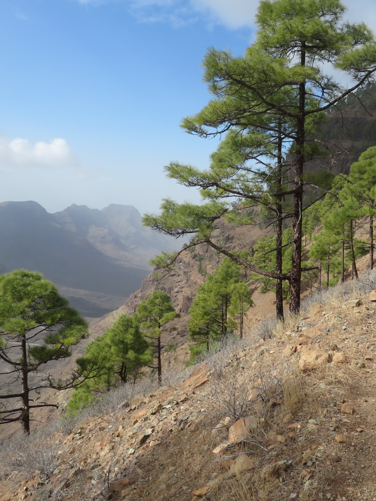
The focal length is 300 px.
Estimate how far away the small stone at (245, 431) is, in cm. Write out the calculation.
Edges: (228, 435), (259, 421)
True span ≈ 36.6 cm
Apparent span = sqrt((259 - 228)^2 + (435 - 421)^2) = 34 px
Depth = focal length * true span / apparent span = 300 * 36.6 / 34 = 322.9 cm
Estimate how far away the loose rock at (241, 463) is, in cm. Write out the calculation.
Edges: (229, 470), (252, 460)
True span ≈ 24.0 cm
Apparent span = sqrt((252 - 229)^2 + (470 - 460)^2) = 25 px
Depth = focal length * true span / apparent span = 300 * 24.0 / 25 = 288.0 cm
